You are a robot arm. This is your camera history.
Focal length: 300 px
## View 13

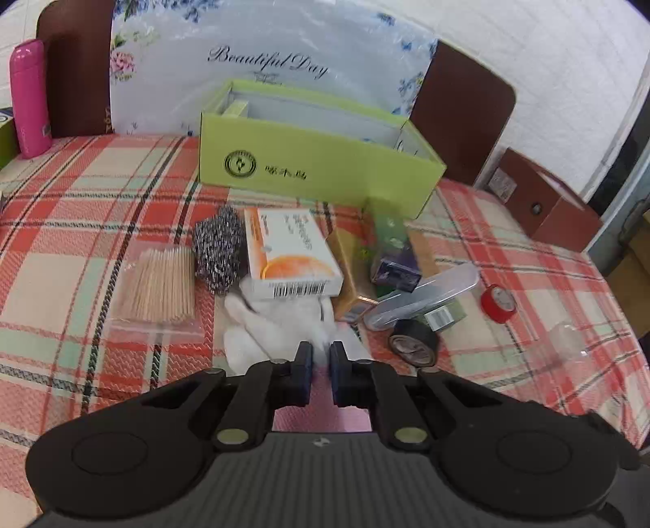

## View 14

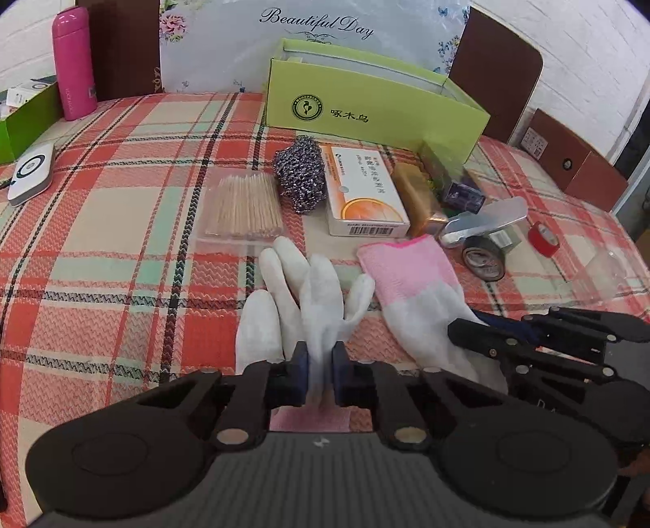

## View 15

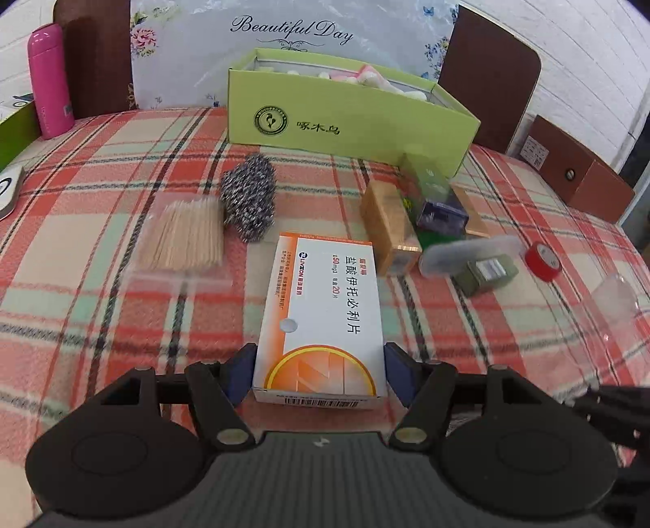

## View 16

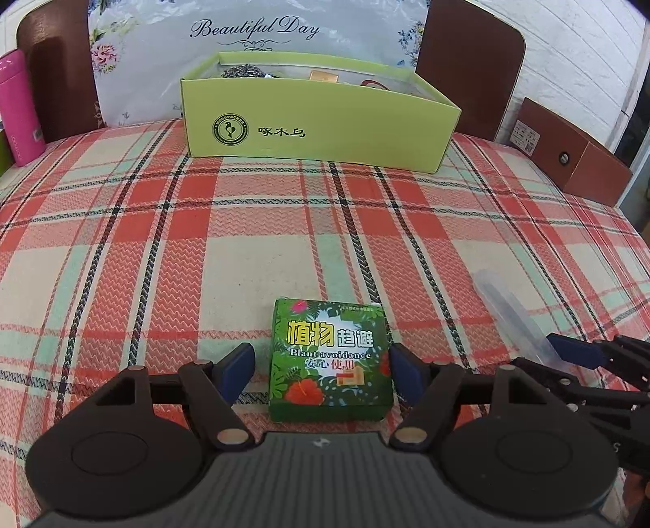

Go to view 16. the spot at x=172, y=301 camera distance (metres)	0.175
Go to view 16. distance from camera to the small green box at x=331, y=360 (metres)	0.135
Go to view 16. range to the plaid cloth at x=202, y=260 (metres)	0.199
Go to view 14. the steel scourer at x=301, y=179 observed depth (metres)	0.230
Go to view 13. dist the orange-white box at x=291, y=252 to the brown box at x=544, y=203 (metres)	0.498
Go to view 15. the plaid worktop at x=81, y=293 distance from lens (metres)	0.160
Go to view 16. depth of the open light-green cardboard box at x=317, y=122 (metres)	0.263
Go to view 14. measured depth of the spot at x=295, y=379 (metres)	0.097
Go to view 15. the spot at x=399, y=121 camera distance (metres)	0.284
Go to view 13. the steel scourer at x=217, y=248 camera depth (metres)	0.220
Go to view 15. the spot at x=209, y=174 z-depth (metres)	0.262
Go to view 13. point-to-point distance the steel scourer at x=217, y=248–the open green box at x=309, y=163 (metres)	0.148
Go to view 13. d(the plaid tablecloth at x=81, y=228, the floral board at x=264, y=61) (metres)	0.319
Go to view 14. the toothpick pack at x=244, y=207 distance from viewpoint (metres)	0.232
